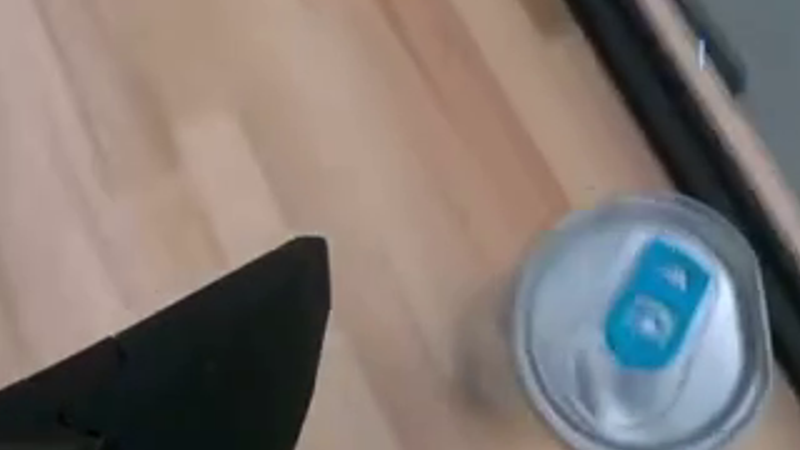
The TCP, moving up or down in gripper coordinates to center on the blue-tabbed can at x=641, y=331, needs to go 38 mm down.
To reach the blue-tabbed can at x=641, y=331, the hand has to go right.
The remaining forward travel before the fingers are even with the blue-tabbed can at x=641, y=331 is 39 mm.
